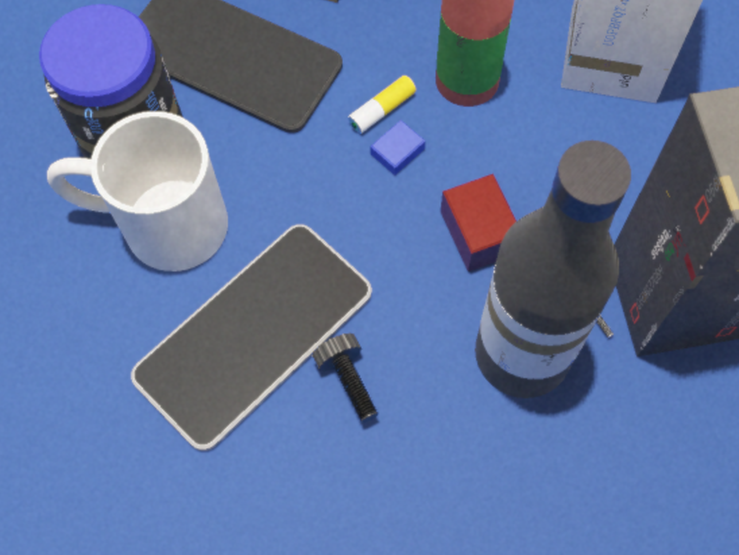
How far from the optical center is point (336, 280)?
2.073ft

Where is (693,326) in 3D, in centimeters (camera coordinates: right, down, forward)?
(18.9, 2.8, 57.8)

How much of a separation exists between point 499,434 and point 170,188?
0.266 metres

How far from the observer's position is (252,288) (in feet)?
2.069

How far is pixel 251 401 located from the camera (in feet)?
1.976

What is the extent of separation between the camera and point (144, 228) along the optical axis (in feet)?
1.927

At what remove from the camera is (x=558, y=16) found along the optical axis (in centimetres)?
71.8

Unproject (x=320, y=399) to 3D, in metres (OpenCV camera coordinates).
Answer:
(-0.030, 0.074, 0.611)

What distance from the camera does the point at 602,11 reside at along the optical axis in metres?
0.612

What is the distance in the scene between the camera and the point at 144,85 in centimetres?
59.2

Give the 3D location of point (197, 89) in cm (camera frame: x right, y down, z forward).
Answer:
(-11.9, -13.0, 69.3)

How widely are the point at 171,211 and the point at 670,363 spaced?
31.6cm

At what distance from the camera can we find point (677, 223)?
511mm

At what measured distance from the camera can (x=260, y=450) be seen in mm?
599
